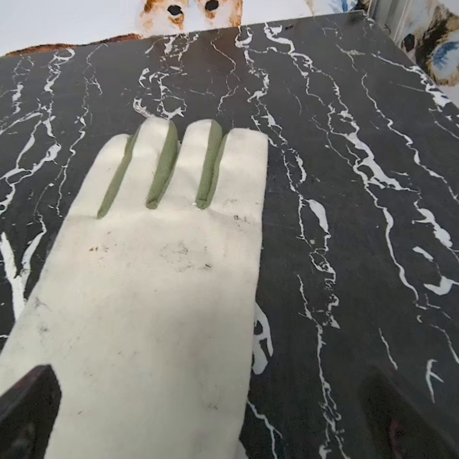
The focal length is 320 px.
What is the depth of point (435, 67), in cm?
35.6
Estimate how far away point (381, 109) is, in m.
0.28
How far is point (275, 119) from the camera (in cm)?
27.7
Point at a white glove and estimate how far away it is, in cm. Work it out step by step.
Position in the image: (138, 316)
Edge pixels: (32, 292), (253, 311)
Apparent span = √((253 − 32)² + (311 − 292)²) = 222 px
True span ≈ 12.8 cm
Distance from the camera = focal length × true span / apparent span = 320 × 12.8 / 222 = 18.5 cm
